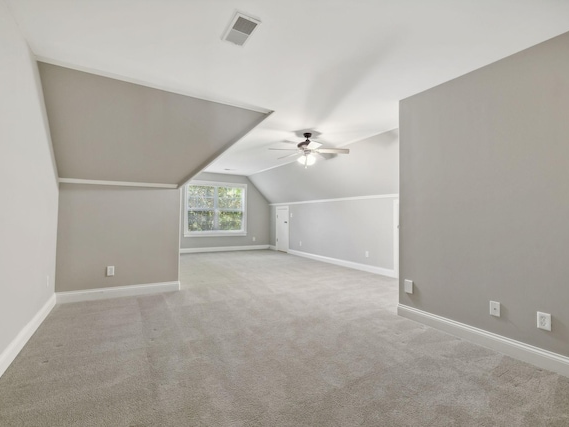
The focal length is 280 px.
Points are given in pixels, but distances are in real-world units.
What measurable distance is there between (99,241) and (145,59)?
258 cm

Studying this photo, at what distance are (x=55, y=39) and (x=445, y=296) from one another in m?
4.07

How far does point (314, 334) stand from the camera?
277 cm

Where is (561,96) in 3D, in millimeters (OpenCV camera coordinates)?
(2072, -876, 2182)

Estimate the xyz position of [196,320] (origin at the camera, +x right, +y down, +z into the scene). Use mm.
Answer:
(-966, 1171, 3089)

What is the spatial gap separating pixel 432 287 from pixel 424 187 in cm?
106

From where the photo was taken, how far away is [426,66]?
2.58 m

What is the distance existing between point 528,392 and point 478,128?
6.89 ft

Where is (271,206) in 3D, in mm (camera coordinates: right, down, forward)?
(-469, -244, 9976)

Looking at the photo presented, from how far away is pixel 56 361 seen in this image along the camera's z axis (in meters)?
2.16

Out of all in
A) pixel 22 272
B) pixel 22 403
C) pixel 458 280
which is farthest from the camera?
pixel 458 280

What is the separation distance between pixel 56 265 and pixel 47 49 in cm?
257

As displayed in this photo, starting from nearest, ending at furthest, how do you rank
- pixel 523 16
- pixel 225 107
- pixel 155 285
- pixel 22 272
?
1. pixel 523 16
2. pixel 22 272
3. pixel 225 107
4. pixel 155 285

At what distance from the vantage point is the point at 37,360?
7.07 ft

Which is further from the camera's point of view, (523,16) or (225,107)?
(225,107)

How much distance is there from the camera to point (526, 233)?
2359 mm

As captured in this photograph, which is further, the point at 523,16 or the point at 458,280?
the point at 458,280

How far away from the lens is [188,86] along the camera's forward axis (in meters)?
2.89

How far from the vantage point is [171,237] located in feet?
14.0

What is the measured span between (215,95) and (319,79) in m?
1.14

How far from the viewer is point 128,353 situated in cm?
231

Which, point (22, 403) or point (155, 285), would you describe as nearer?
point (22, 403)

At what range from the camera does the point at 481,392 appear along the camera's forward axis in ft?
6.18
